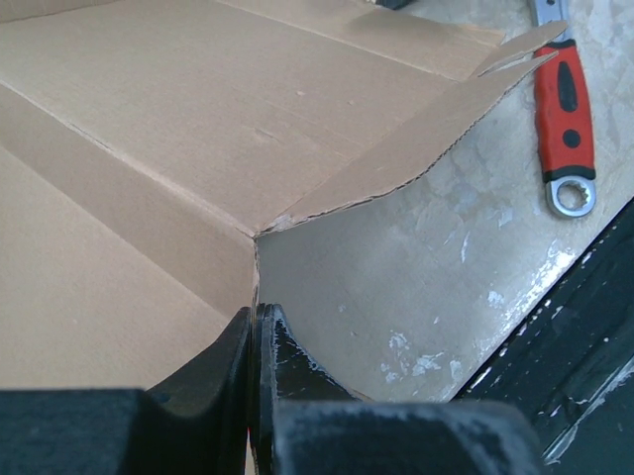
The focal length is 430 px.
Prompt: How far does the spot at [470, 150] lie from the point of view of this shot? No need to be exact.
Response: 0.33 m

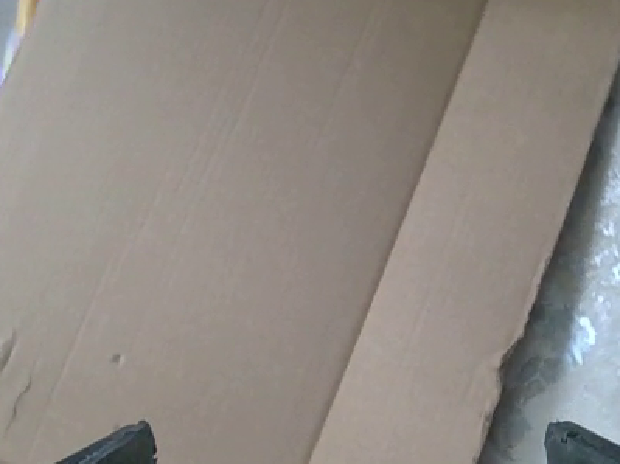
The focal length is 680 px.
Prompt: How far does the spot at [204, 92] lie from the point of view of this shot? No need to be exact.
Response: 0.29 m

